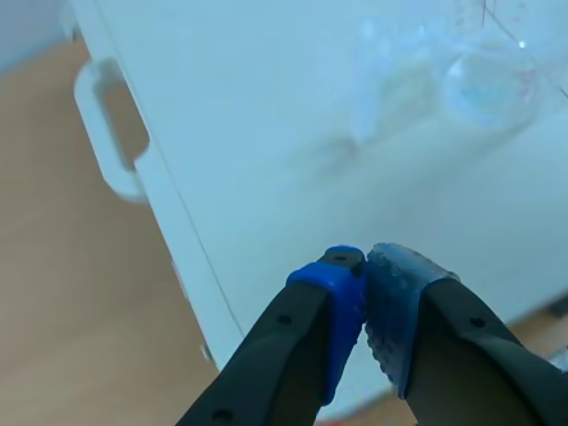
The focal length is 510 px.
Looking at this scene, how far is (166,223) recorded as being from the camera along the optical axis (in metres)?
0.345

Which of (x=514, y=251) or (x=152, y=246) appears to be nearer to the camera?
(x=514, y=251)

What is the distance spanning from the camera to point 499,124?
1.057 ft

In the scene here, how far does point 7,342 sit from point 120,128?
34.4cm

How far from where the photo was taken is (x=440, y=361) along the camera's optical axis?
92 mm

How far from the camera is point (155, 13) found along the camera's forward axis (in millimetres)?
441

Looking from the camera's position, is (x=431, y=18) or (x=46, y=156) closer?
(x=431, y=18)

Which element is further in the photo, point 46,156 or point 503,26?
point 46,156

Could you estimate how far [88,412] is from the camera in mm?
537

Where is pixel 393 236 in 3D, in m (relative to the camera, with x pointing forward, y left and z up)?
(0.306, -0.067, -0.014)

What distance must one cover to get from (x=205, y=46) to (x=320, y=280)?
1.133 feet

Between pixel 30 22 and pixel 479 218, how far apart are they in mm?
694

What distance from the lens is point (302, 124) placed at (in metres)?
0.358

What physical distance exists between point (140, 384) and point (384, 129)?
382mm

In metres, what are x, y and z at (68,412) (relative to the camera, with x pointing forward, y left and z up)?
(0.542, 0.232, -0.216)

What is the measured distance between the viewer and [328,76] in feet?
1.222

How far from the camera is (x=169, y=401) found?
1.718ft
